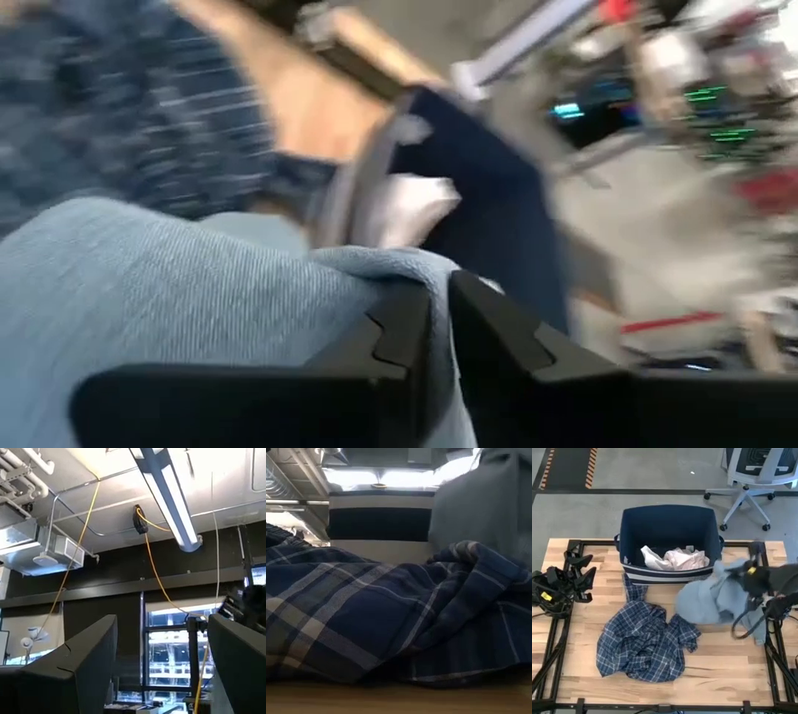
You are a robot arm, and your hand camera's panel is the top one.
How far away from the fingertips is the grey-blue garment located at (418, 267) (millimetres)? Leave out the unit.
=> 15
